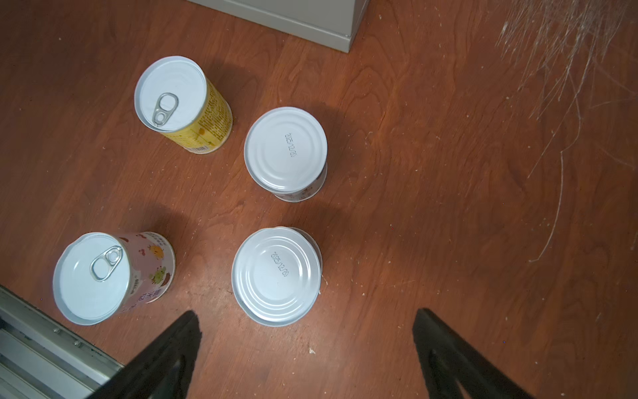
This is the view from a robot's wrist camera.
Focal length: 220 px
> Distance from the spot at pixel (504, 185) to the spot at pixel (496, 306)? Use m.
0.115 m
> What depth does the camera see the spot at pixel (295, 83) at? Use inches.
10.9 in
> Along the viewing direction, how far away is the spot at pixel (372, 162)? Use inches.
10.0 in
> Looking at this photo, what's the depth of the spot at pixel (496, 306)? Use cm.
22.2 cm
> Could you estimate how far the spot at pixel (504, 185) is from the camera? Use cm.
23.7 cm
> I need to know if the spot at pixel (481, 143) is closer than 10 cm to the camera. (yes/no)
no
